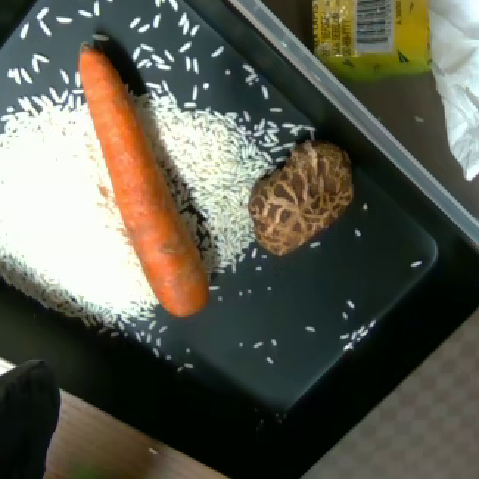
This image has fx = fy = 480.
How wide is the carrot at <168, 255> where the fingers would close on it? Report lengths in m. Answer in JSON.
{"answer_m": 0.023}

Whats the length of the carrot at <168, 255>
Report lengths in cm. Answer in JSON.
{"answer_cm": 13.1}

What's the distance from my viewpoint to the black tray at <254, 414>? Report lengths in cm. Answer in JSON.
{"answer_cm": 30.9}

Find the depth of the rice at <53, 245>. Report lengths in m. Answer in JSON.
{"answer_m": 0.247}

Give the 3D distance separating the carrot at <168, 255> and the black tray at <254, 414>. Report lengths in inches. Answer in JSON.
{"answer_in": 5.5}

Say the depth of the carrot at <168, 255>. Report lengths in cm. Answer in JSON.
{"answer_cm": 23.0}

